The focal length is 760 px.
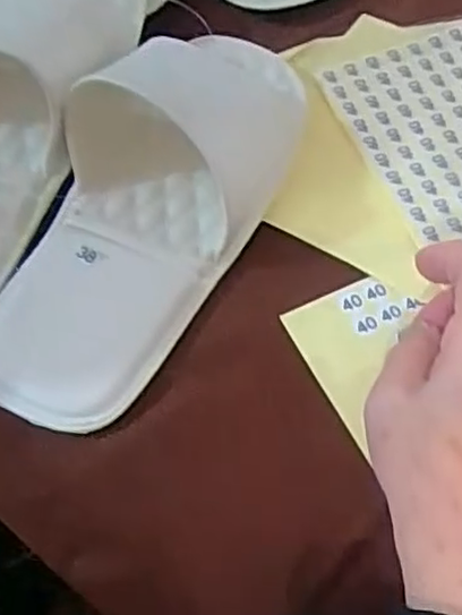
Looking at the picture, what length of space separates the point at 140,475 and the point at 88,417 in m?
0.04

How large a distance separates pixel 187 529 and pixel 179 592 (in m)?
0.03

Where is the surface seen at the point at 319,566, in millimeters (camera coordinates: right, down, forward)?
(37, 107, 305)

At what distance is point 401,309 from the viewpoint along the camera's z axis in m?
0.38

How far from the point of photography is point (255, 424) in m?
0.35

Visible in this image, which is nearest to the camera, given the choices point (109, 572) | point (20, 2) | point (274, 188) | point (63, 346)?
point (109, 572)

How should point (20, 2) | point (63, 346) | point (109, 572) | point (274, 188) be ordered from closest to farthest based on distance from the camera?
point (109, 572) → point (63, 346) → point (274, 188) → point (20, 2)

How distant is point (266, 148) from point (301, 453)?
17.2 cm

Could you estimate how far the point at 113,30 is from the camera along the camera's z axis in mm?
445

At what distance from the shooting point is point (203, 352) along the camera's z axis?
370 millimetres

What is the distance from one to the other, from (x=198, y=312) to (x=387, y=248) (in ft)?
0.34

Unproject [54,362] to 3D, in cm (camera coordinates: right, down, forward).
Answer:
(-8.3, 2.6, 36.0)

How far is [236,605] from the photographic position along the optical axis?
30.0 centimetres

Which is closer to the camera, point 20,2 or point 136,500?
point 136,500

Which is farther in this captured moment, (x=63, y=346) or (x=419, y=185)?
(x=419, y=185)

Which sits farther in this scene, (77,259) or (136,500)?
(77,259)

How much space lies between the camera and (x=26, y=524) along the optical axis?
33.9cm

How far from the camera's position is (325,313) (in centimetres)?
37.8

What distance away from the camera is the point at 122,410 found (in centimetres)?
35.1

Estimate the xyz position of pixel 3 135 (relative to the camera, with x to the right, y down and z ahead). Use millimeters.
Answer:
(-124, -93, 423)

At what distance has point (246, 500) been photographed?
0.32m

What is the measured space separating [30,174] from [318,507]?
23.4cm

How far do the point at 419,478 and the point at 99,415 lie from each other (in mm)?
150
